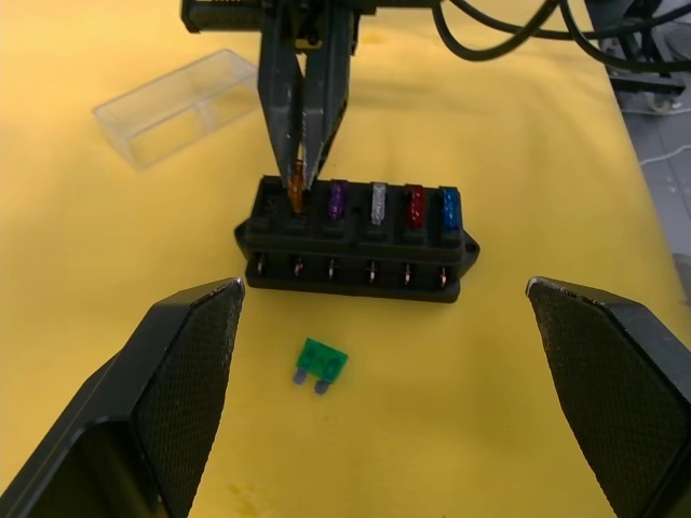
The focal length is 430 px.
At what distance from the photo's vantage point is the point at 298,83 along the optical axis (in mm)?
168

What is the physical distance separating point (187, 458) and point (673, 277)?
0.705 feet

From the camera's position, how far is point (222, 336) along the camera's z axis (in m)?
0.089

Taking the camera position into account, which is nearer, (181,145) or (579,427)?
(579,427)

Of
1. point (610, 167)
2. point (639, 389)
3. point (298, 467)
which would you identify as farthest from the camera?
point (610, 167)

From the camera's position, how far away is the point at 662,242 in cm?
20.4

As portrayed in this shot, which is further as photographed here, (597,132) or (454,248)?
(597,132)

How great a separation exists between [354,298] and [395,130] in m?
0.118

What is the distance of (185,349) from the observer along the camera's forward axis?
6.9 centimetres

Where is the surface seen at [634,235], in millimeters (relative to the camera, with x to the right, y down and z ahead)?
(142, -10, 206)

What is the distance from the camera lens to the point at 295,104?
16.6cm

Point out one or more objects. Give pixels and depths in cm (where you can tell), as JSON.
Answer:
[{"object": "tiny green blade fuse", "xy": [319, 360], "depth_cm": 16.8}, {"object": "small amber fuse", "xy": [295, 194], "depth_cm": 17.1}, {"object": "transparent rectangular plastic cover", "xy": [180, 106]}]

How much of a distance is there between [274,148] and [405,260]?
0.068 meters

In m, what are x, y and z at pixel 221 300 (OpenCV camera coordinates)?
(-0.026, 0.009, 0.090)

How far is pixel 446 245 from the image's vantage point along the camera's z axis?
170mm

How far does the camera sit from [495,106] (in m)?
0.268

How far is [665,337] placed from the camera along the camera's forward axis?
0.067m

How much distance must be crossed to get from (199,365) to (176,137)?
21.2cm
